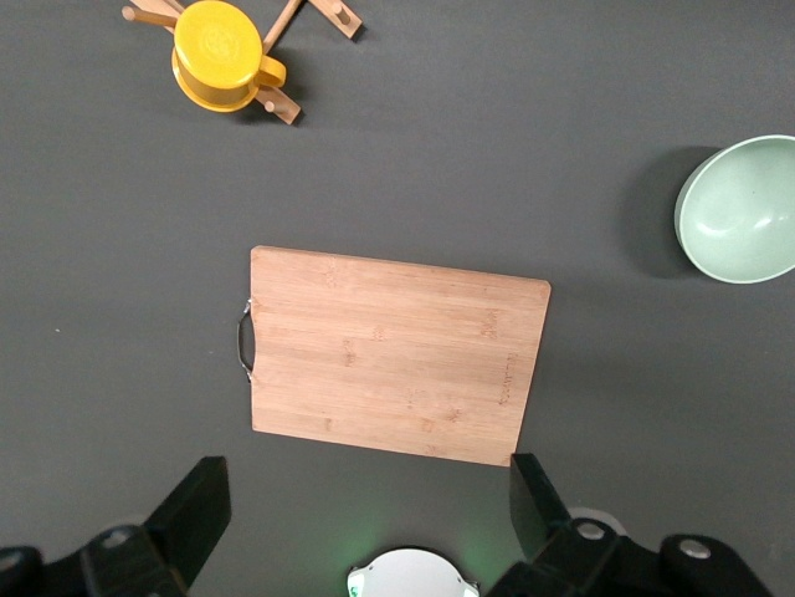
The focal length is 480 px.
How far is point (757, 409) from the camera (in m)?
0.553
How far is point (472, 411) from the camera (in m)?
0.572
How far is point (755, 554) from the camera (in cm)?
61.8
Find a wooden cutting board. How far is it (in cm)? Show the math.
Position in the image: (385, 355)
Edges: (255, 338), (531, 374)
Size in the image = √((531 - 255)² + (374 - 338)²) = 278 px
Real size ≈ 32.3 cm
Distance from the camera = focal length × real size / size in the image = 480 × 32.3 / 278 = 55.8 cm
